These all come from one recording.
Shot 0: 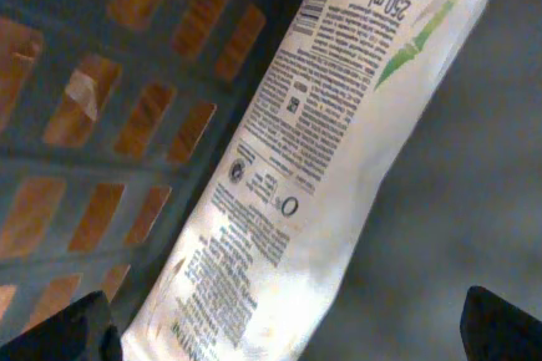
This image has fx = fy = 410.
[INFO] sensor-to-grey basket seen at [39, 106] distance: 102 millimeters
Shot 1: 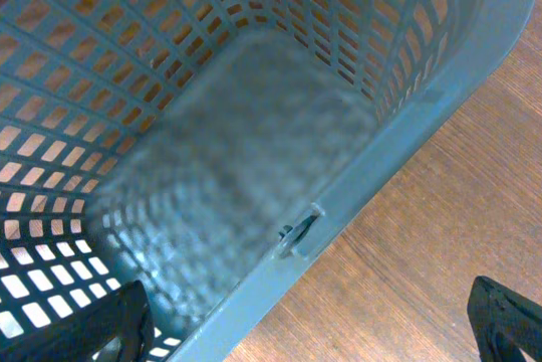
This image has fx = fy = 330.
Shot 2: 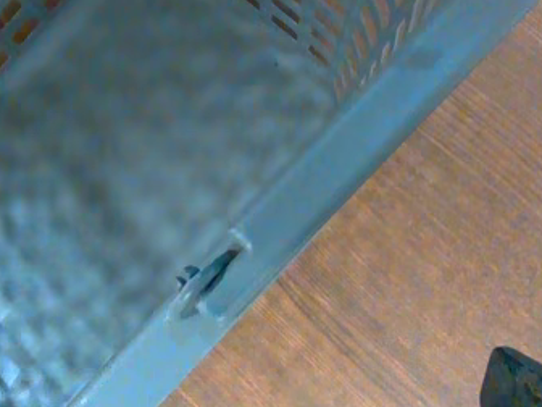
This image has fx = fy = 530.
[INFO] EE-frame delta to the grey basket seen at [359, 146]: right: 32 millimeters / up: 26 millimeters / forward: 50 millimeters
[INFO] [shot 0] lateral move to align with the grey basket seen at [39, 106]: left: 63 millimeters
